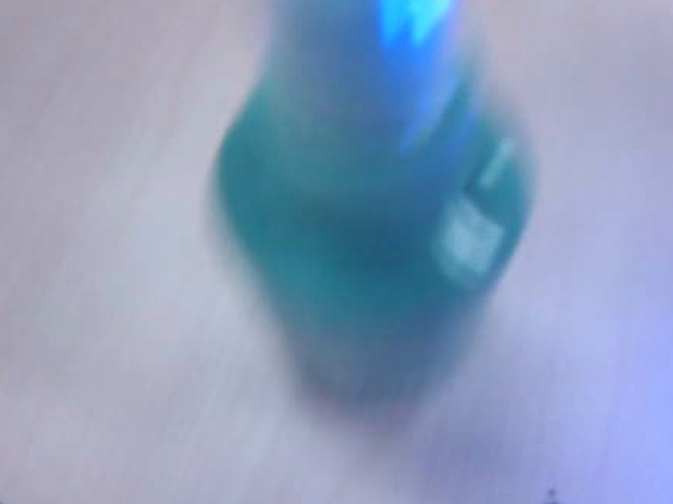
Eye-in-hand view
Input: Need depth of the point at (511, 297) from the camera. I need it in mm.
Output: 168 millimetres
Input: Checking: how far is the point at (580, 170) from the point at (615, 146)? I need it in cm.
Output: 1.2 centimetres
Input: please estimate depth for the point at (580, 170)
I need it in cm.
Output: 18.1 centimetres
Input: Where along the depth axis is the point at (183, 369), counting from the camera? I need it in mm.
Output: 164 millimetres
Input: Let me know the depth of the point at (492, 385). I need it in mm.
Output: 159 millimetres
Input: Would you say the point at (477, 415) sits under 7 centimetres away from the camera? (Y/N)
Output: N
